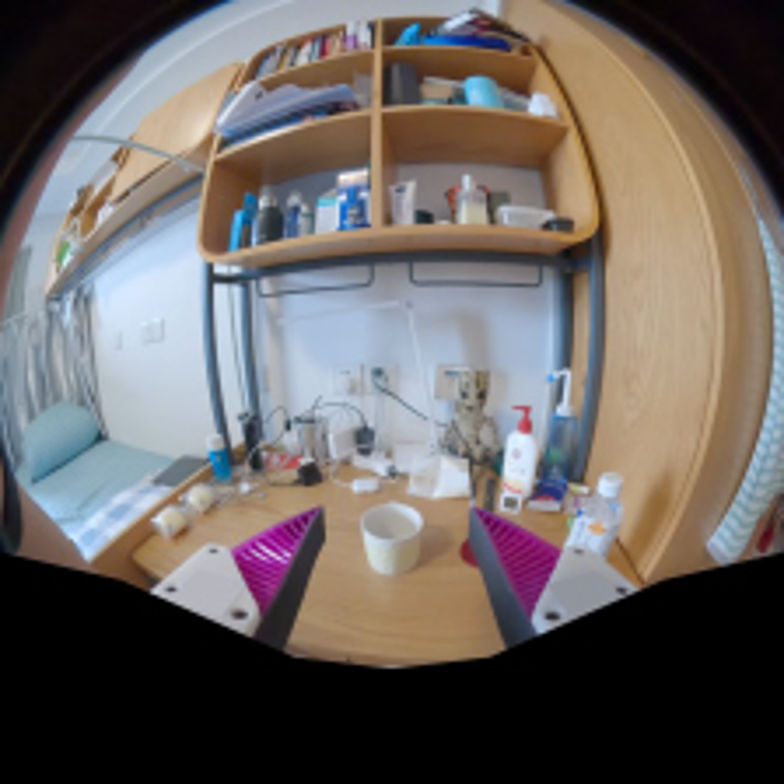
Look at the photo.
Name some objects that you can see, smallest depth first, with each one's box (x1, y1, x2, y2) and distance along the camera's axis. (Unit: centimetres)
- clear plastic bottle: [567, 472, 623, 556], 24.5 cm
- white plastic container: [494, 203, 556, 228], 42.9 cm
- clear plastic bottle: [455, 175, 490, 224], 43.9 cm
- white cup: [360, 504, 424, 574], 45.5 cm
- wooden shelf: [203, 224, 574, 270], 47.6 cm
- wooden shelf: [214, 112, 371, 186], 50.3 cm
- blue bottle: [284, 192, 301, 238], 52.7 cm
- clear plastic bottle: [298, 203, 315, 238], 52.8 cm
- white plastic container: [500, 406, 539, 514], 55.1 cm
- blue bottle: [542, 371, 578, 480], 57.6 cm
- blue bottle: [206, 434, 231, 483], 59.4 cm
- beige figurine: [444, 371, 500, 466], 66.6 cm

